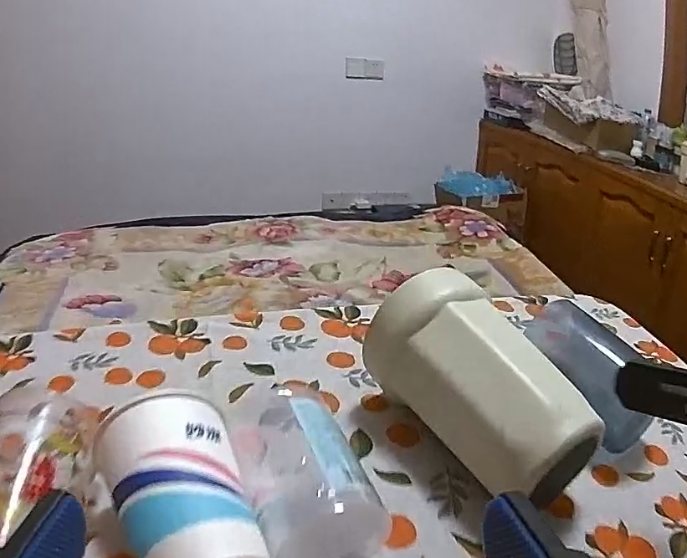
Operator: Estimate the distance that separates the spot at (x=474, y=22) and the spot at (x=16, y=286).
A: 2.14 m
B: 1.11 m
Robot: A: 2.14 m
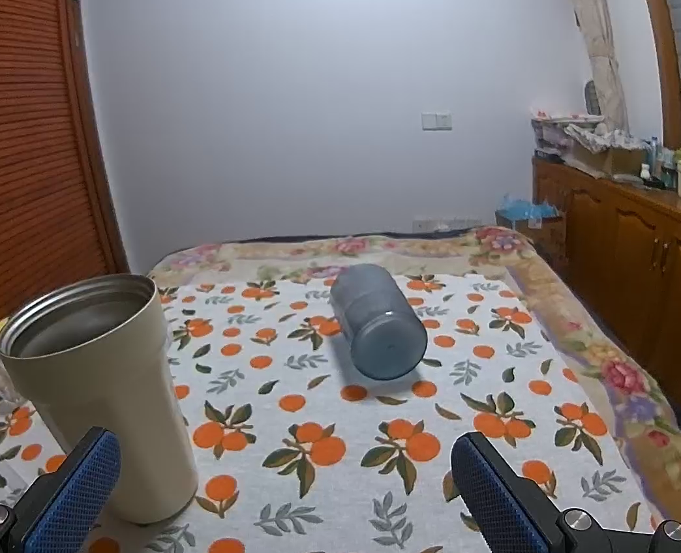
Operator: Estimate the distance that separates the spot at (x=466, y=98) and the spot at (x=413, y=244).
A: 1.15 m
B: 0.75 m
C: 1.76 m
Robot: A: 1.15 m
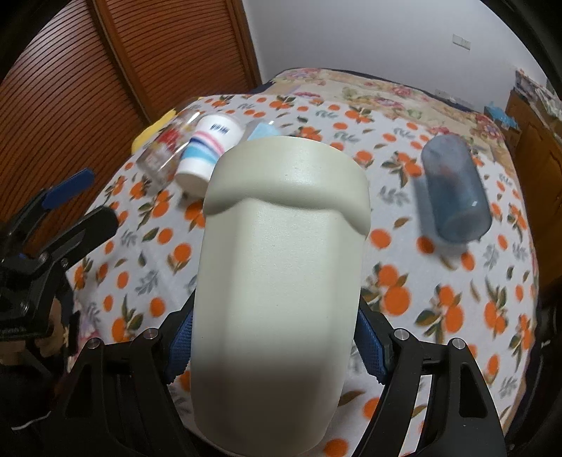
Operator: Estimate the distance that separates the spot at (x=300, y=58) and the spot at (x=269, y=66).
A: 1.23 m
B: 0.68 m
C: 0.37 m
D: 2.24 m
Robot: C: 0.37 m
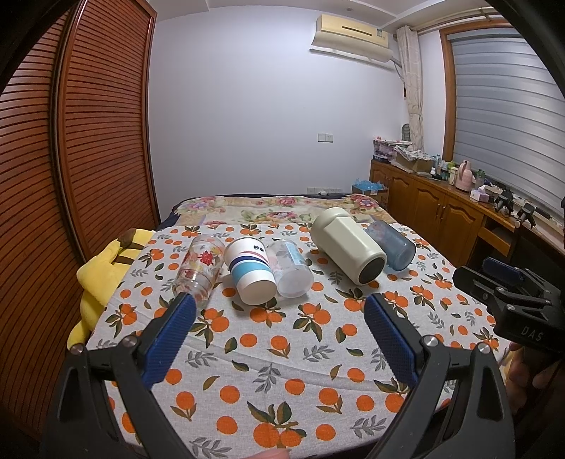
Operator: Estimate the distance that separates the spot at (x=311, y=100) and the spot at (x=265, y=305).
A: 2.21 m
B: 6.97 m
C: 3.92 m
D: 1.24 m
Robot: A: 2.21 m
